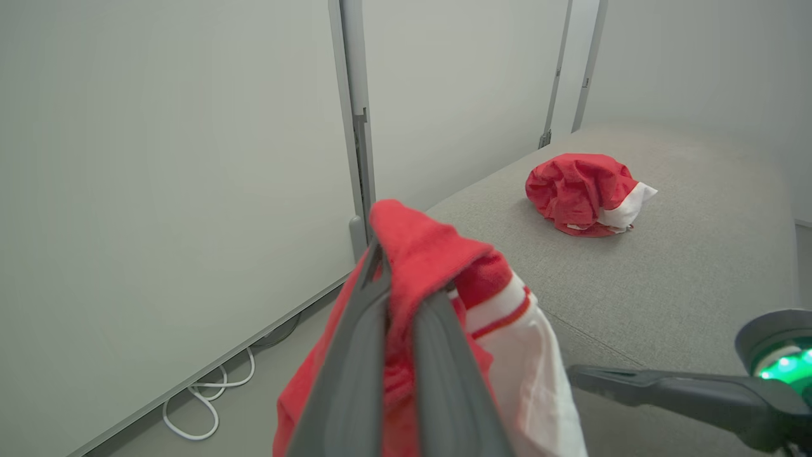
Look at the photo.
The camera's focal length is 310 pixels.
The garment at (x=587, y=195) measures 14.2 cm across.
Looking through the camera, the garment at (x=587, y=195) is about 42.8 cm away.
